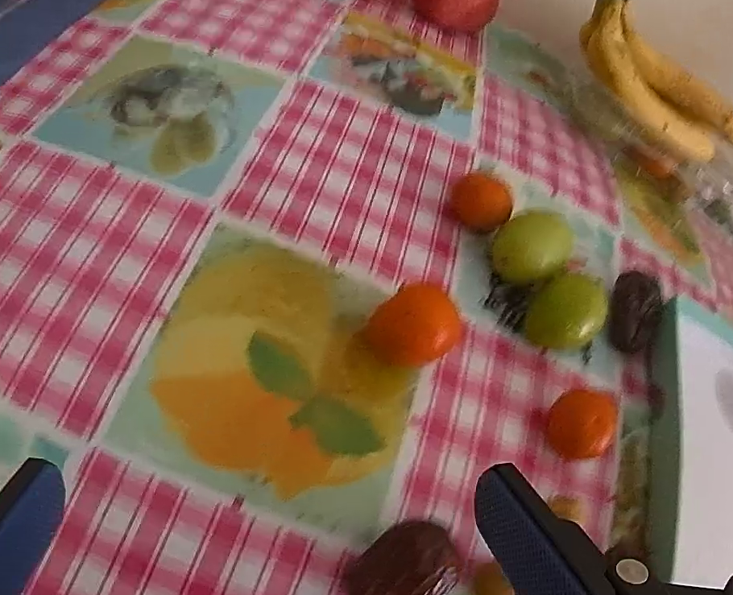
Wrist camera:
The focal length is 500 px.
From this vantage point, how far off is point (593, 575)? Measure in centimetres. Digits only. 6.8
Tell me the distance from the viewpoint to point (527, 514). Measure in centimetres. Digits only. 8.6
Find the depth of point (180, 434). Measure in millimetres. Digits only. 175
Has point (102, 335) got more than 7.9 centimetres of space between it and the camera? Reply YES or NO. YES
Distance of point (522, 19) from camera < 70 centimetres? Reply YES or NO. YES
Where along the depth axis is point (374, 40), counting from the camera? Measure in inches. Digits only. 13.5
